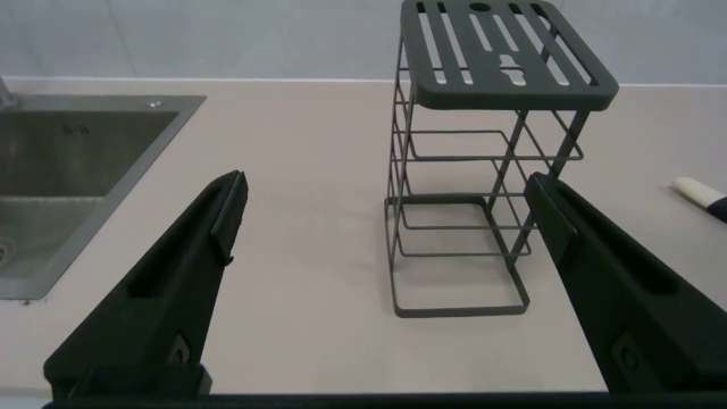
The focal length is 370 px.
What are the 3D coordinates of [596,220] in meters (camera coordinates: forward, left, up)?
(0.100, -0.063, -0.001)

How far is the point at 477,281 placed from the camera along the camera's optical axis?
345mm

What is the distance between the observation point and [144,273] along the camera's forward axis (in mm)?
83

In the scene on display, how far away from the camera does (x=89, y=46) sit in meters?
0.67

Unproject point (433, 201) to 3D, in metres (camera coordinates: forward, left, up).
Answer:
(0.424, -0.081, 0.015)

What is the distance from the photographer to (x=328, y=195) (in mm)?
439

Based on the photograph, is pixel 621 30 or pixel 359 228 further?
pixel 621 30

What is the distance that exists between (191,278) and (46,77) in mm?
874

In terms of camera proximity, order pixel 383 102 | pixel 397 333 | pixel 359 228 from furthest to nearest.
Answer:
1. pixel 383 102
2. pixel 359 228
3. pixel 397 333

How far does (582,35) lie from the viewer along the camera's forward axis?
648 millimetres

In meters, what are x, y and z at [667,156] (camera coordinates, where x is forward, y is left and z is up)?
(0.508, -0.418, 0.082)

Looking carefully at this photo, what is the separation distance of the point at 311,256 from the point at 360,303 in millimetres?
73

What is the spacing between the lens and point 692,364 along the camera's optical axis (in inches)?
2.62

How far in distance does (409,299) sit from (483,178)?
21.2 centimetres

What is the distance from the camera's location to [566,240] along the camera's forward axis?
103 millimetres

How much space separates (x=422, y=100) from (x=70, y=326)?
336mm

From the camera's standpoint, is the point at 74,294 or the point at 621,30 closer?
the point at 74,294

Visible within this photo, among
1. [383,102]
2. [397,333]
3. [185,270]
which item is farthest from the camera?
[383,102]

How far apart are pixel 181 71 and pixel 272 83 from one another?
172mm

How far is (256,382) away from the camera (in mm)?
277

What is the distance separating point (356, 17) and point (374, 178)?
0.34 m

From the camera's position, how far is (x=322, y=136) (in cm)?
54.0
